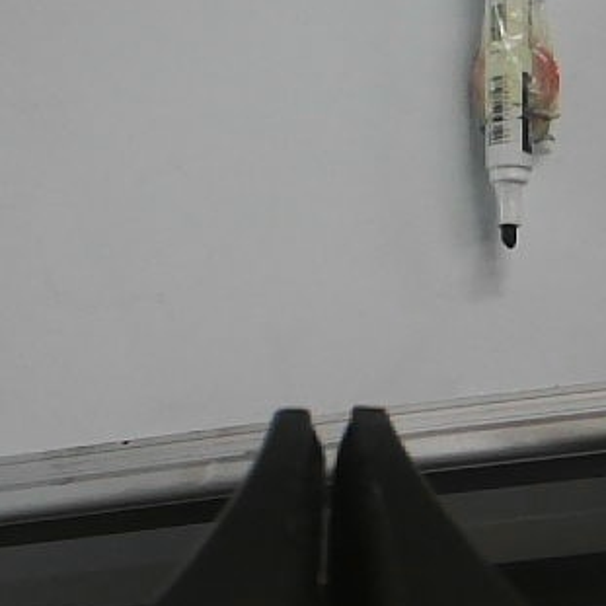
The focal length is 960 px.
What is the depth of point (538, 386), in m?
0.31
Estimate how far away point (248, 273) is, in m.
0.33
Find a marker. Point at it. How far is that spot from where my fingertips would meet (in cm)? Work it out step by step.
Where the fingertips would meet: pixel (325, 477), depth ~ 11.6 cm
Marker: pixel (507, 47), depth ~ 32.0 cm
Forward = object depth - fingertip depth = 32.0 - 11.6 = 20.4 cm
Right of the fingertips ~ 6.0 cm
Down from the fingertips ~ -8.5 cm
Total distance = sqrt(forward**2 + right**2 + down**2) = sqrt(20.4**2 + 6.0**2 + (-8.5)**2) = 22.9 cm
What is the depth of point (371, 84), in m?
0.34
